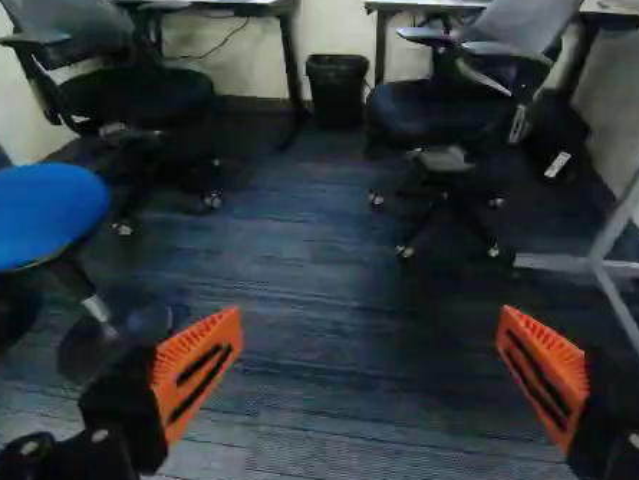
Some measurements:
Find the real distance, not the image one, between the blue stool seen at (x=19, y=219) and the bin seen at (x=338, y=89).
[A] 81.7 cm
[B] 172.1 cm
B
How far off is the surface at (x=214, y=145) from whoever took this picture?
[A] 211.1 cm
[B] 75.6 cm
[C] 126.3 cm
A
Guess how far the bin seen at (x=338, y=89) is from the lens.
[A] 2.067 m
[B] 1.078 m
A
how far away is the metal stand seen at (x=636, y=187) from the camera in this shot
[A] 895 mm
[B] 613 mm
A
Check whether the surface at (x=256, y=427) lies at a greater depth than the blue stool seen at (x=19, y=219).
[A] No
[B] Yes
B
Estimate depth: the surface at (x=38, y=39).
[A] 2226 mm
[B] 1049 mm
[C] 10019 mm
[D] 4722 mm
B
